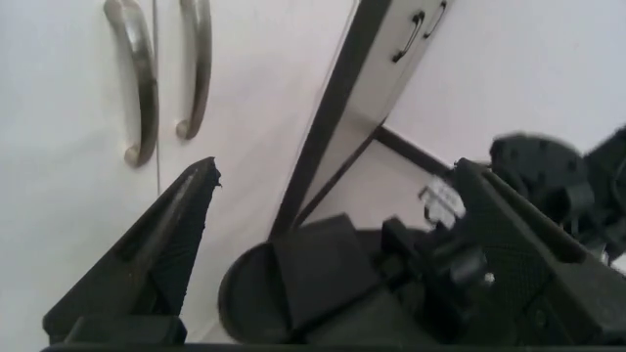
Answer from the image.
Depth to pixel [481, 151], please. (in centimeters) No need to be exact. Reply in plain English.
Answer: The distance between the lens and pixel [481, 151] is 102 cm.
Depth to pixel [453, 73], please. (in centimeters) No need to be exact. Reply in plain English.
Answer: The distance between the lens and pixel [453, 73] is 94 cm.
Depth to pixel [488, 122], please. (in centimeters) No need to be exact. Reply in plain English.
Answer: The distance between the lens and pixel [488, 122] is 96 cm.
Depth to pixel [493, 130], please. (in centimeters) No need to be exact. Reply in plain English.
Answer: The distance between the lens and pixel [493, 130] is 97 cm.
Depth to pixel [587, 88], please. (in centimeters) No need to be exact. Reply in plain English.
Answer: The distance between the lens and pixel [587, 88] is 81 cm.
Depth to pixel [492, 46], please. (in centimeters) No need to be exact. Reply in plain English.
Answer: The distance between the lens and pixel [492, 46] is 85 cm.
